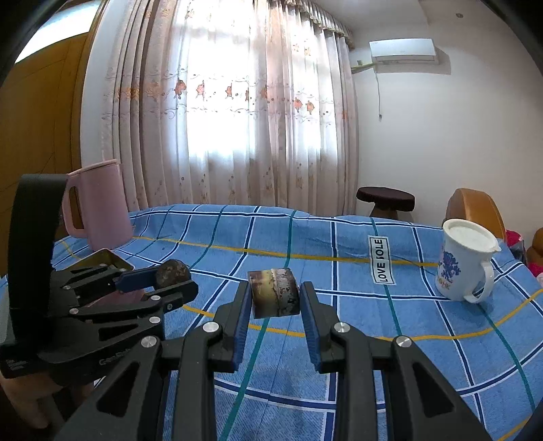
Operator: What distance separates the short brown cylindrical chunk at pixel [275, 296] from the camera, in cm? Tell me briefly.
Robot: The depth is 11.9 centimetres.
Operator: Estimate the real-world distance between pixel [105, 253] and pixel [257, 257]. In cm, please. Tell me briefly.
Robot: About 29.4 centimetres, straight-line.
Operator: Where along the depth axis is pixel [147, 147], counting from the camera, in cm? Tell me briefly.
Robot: The camera is 88.6 centimetres from pixel [147, 147].
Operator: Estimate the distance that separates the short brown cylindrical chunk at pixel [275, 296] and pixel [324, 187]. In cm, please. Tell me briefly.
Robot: Around 202.1 centimetres.
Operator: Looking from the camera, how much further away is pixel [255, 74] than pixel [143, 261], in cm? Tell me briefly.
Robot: Approximately 79.5 centimetres.
